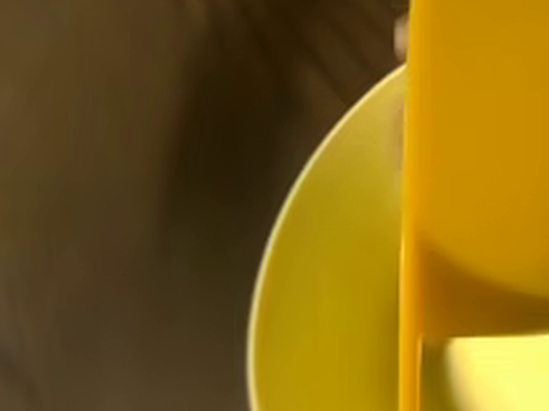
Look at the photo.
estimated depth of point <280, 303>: 197 mm
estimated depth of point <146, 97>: 438 mm
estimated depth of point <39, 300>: 436 mm
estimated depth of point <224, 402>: 315 mm
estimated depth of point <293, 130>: 345 mm
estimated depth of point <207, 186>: 373 mm
